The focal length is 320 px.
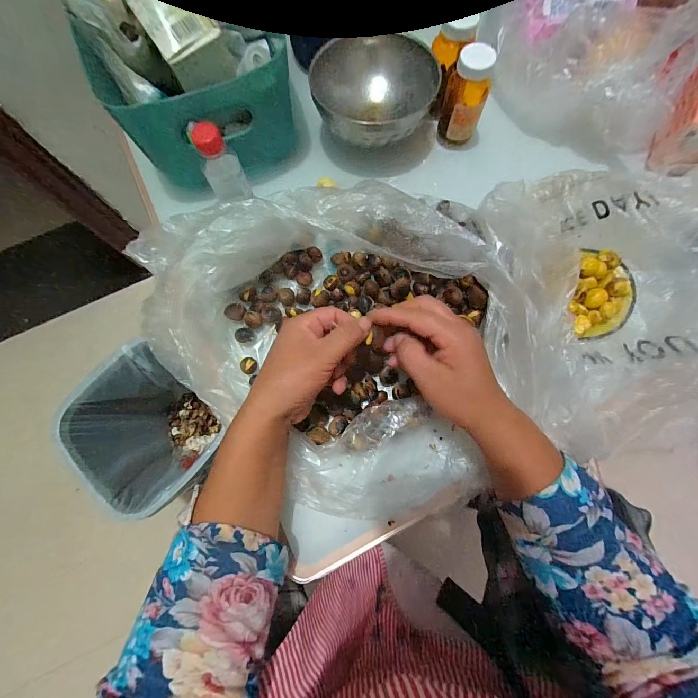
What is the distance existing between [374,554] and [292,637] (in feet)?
0.49

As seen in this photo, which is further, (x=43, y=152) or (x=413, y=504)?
(x=43, y=152)

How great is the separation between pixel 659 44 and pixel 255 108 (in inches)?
17.00

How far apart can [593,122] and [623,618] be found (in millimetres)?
502

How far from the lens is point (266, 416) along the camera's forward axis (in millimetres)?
250

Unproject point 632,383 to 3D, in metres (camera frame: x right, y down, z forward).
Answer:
(0.294, 0.035, 0.329)

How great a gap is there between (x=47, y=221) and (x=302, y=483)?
0.68m

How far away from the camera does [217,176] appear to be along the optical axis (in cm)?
36.5

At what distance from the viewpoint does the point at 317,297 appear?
35.7 cm

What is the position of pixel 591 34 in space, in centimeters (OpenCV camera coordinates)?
(27.6, -35.8, 36.1)

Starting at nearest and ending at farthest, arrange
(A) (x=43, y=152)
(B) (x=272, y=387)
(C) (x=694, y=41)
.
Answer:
(B) (x=272, y=387)
(C) (x=694, y=41)
(A) (x=43, y=152)

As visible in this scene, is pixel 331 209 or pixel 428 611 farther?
pixel 428 611

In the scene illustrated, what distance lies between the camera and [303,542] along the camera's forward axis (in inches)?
12.28

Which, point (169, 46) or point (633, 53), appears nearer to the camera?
point (169, 46)

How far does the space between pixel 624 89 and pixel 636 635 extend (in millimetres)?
509

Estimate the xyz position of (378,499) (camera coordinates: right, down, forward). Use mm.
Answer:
(28, 145, 305)

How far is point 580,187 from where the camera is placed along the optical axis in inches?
14.39

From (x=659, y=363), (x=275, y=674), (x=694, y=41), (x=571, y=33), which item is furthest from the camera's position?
(x=694, y=41)

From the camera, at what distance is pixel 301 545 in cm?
31.2

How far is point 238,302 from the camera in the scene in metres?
0.37

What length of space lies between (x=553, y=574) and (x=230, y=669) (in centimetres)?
24.4

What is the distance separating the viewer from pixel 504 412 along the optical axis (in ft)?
0.82

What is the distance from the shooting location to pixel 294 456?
30.6 centimetres
